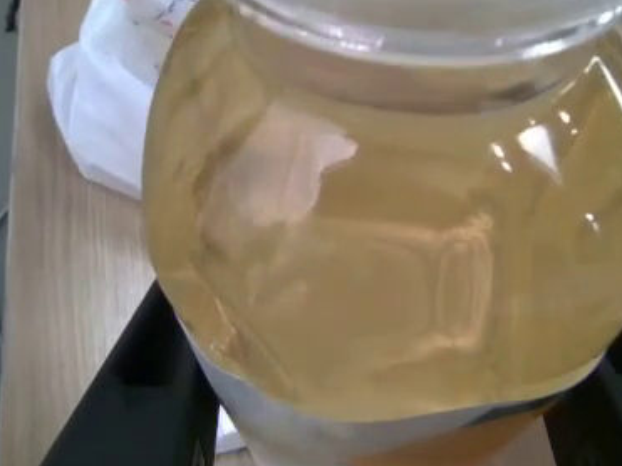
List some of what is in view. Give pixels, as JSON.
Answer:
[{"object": "bottle", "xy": [413, 264]}]

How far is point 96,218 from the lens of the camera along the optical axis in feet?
1.33

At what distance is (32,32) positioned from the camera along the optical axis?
1.568 ft

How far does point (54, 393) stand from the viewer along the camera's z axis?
325 mm

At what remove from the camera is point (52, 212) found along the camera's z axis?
392 mm

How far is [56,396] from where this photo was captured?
32.4 cm

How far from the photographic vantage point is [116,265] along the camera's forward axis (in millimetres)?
392
